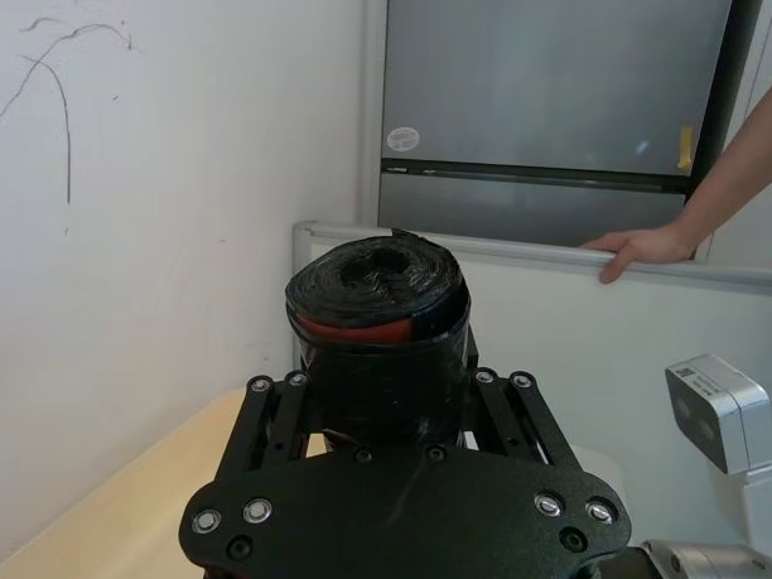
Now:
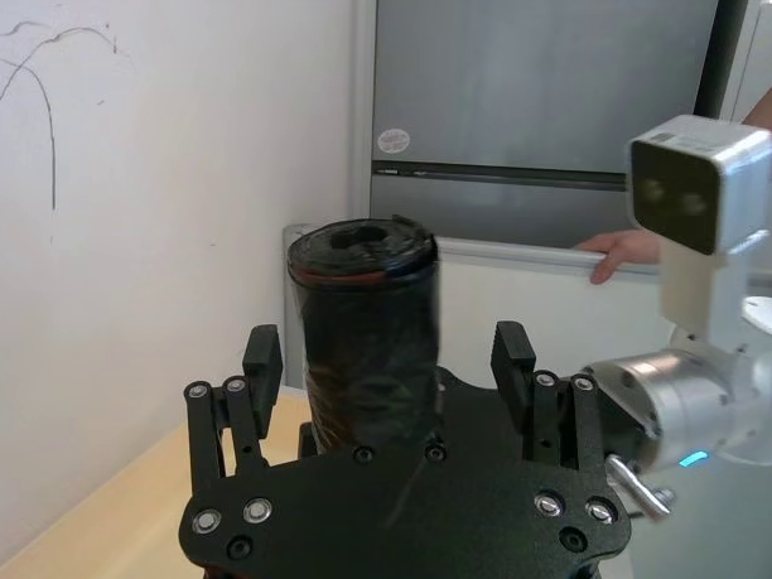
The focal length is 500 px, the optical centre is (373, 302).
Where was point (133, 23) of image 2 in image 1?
[147, 20]
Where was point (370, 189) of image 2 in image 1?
[379, 187]
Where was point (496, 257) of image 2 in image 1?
[505, 255]
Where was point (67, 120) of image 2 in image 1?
[82, 115]
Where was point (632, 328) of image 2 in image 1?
[641, 327]
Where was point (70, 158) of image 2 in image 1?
[85, 153]
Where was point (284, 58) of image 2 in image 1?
[295, 56]
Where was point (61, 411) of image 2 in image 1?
[74, 403]
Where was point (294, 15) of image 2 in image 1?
[305, 13]
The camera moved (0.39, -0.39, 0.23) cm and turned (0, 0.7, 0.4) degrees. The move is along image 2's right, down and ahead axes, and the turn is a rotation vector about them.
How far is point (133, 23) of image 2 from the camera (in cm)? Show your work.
Match in image 1: (147, 20)
Lens distortion: small
Corrected for the turn = (147, 20) rotated by (0, -0.7, -0.4) degrees = (138, 20)
Disparity in x = 138 - 133 = 5 px, too small to triangulate
Depth ≈ 46.1 cm
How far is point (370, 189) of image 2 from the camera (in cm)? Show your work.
Match in image 1: (379, 187)
Lens distortion: small
Corrected for the turn = (379, 187) rotated by (0, -0.7, -0.4) degrees = (372, 187)
Disparity in x = 372 - 370 = 2 px, too small to triangulate
Depth ≈ 101.1 cm
